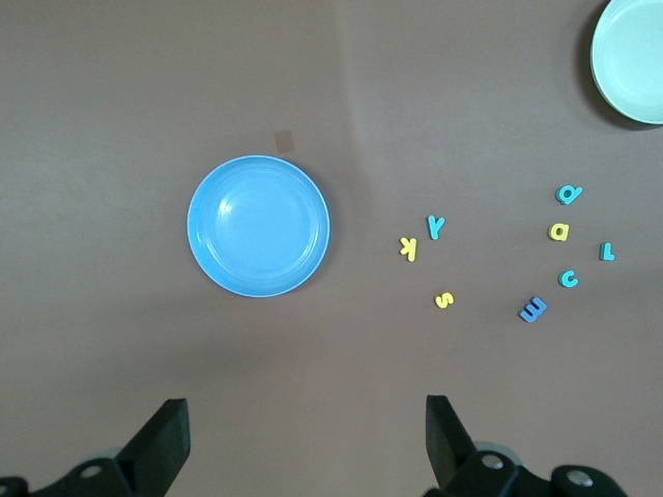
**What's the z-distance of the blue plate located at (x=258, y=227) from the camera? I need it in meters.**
about 0.576 m

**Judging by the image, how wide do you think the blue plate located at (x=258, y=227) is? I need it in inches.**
about 7.8 in

